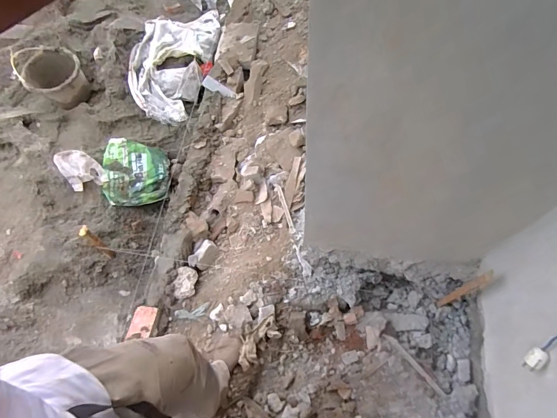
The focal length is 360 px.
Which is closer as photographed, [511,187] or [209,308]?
[511,187]

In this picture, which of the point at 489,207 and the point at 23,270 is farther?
the point at 23,270

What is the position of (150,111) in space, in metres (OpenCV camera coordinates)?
(-0.658, -0.501, 1.847)

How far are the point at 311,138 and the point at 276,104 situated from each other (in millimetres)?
1105

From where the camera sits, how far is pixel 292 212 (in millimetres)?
1445

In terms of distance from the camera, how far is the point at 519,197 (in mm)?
819

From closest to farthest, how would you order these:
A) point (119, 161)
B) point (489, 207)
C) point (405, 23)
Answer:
1. point (405, 23)
2. point (489, 207)
3. point (119, 161)

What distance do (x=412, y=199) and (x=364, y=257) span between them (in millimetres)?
427

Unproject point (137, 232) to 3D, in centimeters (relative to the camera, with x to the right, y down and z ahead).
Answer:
(-63.3, 10.7, 161.4)

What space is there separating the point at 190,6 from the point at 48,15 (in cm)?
77.1

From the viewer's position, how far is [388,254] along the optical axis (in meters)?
1.227

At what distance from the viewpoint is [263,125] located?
1.707 m

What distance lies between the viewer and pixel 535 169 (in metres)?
0.712

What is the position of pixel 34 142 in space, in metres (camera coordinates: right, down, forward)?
(-1.165, -0.319, 1.714)

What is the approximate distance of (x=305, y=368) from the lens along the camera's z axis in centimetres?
124.9

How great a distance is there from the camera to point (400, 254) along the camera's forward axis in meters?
1.218

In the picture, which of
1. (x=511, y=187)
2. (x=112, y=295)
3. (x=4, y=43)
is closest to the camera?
(x=511, y=187)

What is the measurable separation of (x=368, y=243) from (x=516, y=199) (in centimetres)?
44.9

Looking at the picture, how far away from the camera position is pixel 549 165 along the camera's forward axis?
2.272ft

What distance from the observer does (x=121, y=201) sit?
1617mm

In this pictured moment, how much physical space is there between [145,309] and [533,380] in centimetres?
118.3

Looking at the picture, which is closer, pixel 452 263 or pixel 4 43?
pixel 452 263

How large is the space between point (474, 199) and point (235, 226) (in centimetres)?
91.9
